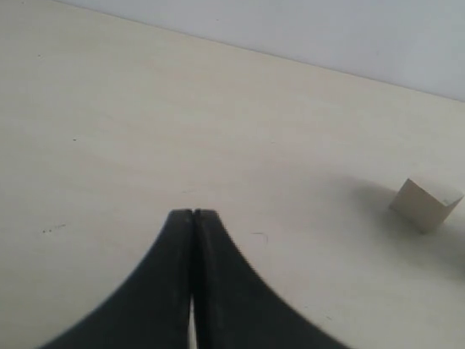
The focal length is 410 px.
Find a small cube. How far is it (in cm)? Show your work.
Position in the image: (427, 203)
Endpoints: (410, 220), (439, 183)
Size in pixels = √((439 − 410)² + (220 − 183)²) = 47 px
Actual size ≈ 4.4 cm
Depth = focal length × actual size ÷ size in pixels = 410 × 4.4 ÷ 47 = 38.4 cm
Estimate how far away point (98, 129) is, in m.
0.436
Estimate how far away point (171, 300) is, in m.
0.072
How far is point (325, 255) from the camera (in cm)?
35.6
